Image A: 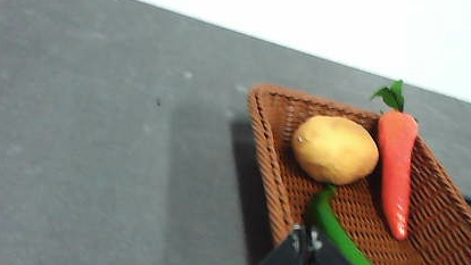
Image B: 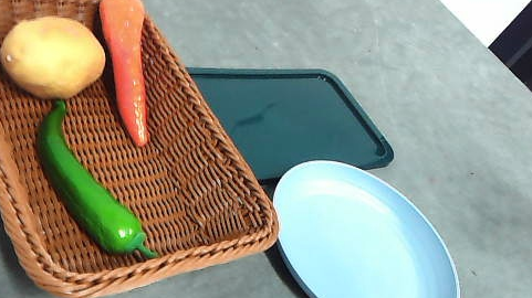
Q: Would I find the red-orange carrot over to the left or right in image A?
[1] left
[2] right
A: 2
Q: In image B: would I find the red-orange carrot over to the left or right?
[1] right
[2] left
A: 2
